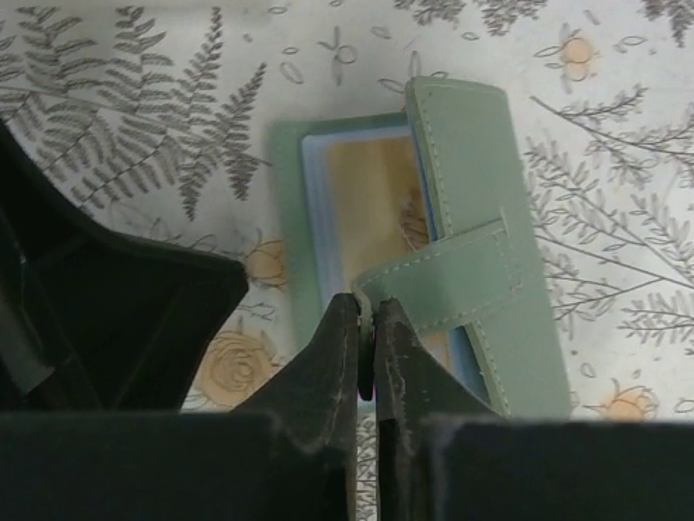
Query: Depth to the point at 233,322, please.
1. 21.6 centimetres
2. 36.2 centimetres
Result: 1.
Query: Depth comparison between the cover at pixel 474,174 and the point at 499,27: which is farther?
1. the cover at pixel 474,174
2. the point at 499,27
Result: 2.
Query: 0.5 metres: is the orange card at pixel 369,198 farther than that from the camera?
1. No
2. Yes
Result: 1.
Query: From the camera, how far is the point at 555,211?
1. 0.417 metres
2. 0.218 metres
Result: 2.
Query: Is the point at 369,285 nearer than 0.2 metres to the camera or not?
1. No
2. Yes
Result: 2.
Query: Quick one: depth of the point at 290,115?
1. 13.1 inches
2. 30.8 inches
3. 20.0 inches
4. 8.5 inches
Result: 4.
